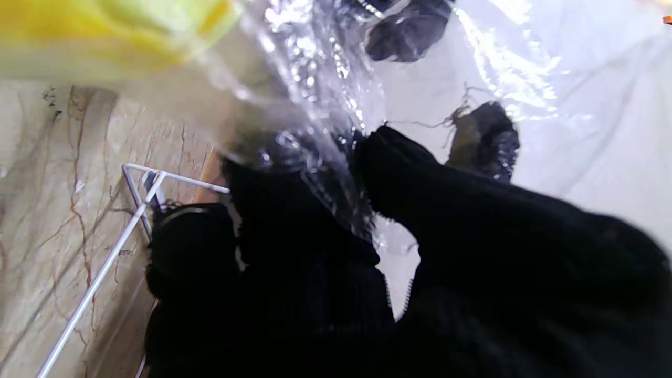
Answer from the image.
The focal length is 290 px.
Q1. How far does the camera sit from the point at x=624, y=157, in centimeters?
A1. 64.0cm

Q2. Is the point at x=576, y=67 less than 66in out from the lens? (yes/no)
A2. yes

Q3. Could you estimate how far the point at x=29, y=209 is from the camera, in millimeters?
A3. 152mm

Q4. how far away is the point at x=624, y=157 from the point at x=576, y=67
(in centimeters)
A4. 23.9cm

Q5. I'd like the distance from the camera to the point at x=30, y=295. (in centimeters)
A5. 16.9cm

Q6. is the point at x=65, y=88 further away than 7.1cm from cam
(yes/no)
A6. yes

